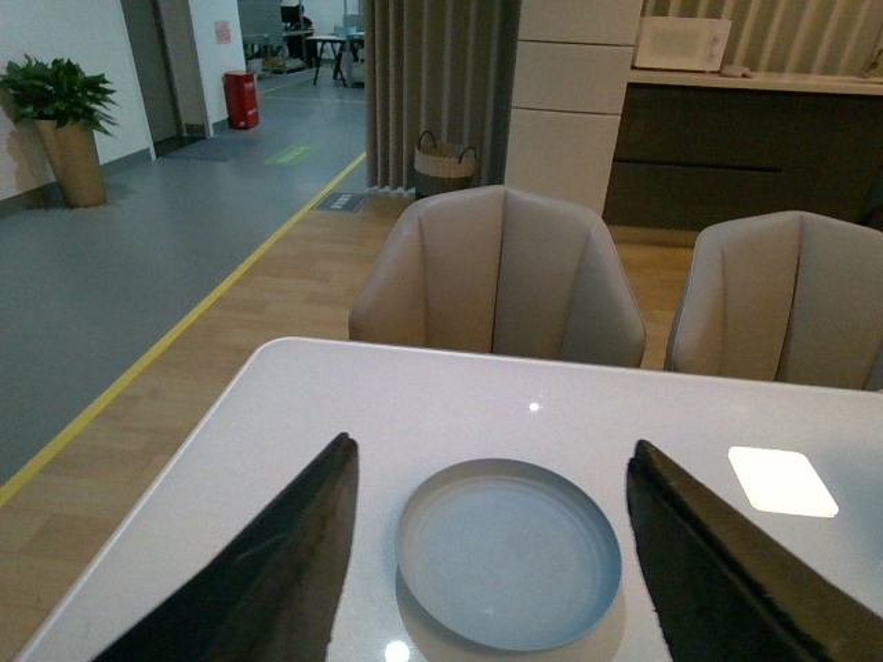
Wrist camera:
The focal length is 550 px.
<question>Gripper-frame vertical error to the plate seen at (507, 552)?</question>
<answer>35.1 cm down</answer>
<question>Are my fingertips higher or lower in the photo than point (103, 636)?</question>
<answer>higher</answer>
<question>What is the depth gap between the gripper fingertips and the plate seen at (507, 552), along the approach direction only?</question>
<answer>26.0 cm</answer>
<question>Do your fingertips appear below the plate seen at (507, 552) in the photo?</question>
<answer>no</answer>
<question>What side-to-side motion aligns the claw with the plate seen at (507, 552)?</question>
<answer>5.2 cm to the right</answer>
